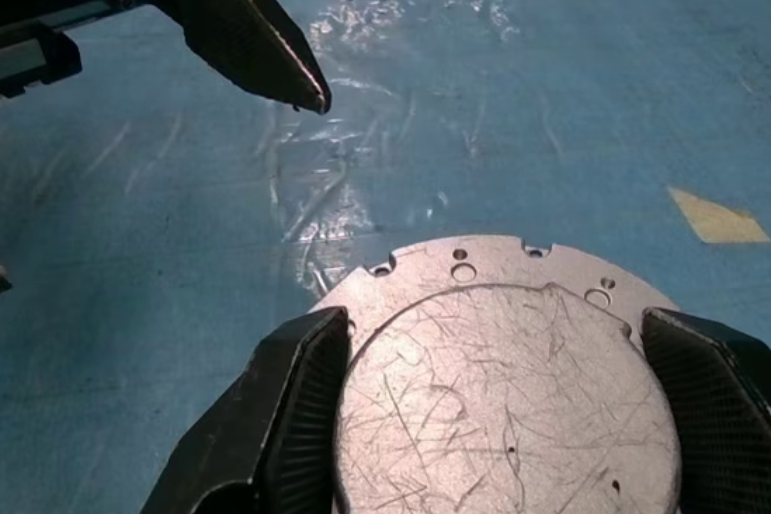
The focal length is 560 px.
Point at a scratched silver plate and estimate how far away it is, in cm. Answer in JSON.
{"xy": [509, 451], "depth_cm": 8.1}
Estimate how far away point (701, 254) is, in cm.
18.5
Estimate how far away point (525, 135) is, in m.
0.220
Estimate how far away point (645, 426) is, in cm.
8.4
